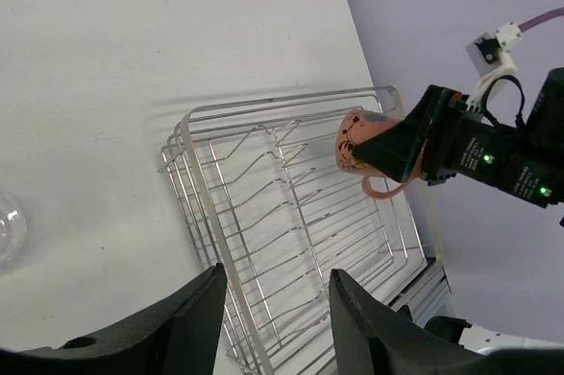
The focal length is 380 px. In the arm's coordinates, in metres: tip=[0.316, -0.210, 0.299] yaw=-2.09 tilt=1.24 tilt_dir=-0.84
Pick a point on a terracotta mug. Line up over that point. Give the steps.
Terracotta mug: pixel (362, 125)
Spot straight below the gripper: (80, 298)
Offset right in the image ~ 0.237 m
Offset up in the image ~ 0.209 m
Image right, in the arm's axes = (cos(yaw), sin(yaw)) = (cos(-2.09), sin(-2.09)) = (-0.496, -0.868)
Image up, in the arm's axes = (-sin(yaw), cos(yaw)) = (0.868, -0.496)
Move = offset right * image right + offset up * image up = 0.237 * (-0.496, -0.868) + 0.209 * (0.868, -0.496) = (0.064, -0.309) m
New position = tip + move = (0.316, -0.210) + (0.064, -0.309) = (0.380, -0.519) m
Distance to move = sqrt(0.064**2 + (-0.309)**2) = 0.316 m
Lined up before the move (within 0.02 m)? 0.316 >= 0.02, so no
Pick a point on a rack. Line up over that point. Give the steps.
Rack: pixel (270, 208)
Spot straight below the gripper: (80, 298)
Offset right in the image ~ 0.226 m
Offset up in the image ~ 0.136 m
Image right, in the arm's axes = (cos(yaw), sin(yaw)) = (cos(-2.09), sin(-2.09)) = (-0.496, -0.868)
Image up, in the arm's axes = (-sin(yaw), cos(yaw)) = (0.868, -0.496)
Move = offset right * image right + offset up * image up = 0.226 * (-0.496, -0.868) + 0.136 * (0.868, -0.496) = (0.006, -0.264) m
New position = tip + move = (0.316, -0.210) + (0.006, -0.264) = (0.322, -0.474) m
Distance to move = sqrt(0.006**2 + (-0.264)**2) = 0.264 m
Lined up before the move (within 0.02 m)? 0.264 >= 0.02, so no
